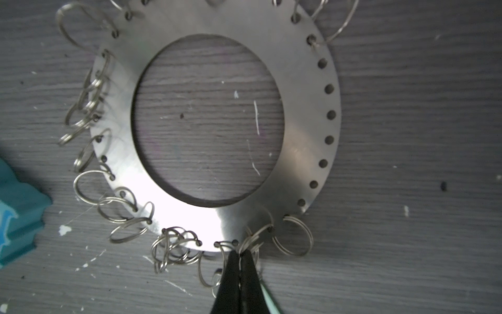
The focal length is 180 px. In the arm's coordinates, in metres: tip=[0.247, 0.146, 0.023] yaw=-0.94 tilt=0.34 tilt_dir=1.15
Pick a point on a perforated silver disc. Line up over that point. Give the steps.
Perforated silver disc: at (255, 23)
Spot straight below the gripper: (241, 243)
Error right in the image ≈ 0.007 m
Error up in the image ≈ 0.111 m
Image right, in the arm's axes = (cos(yaw), sin(yaw)) = (cos(-0.94), sin(-0.94)) = (0.590, -0.808)
Image up, in the arm's axes = (-sin(yaw), cos(yaw)) = (0.808, 0.590)
Move = error right × image right + error up × image up = 0.007 × (0.590, -0.808) + 0.111 × (0.808, 0.590) = (0.094, 0.060) m
New position = tip + move = (0.247, 0.146) + (0.094, 0.060) = (0.341, 0.206) m
Length of the move = √(0.094² + 0.060²) = 0.112 m
Lined up already (within 0.02 m)? 0.112 ≥ 0.02, so no
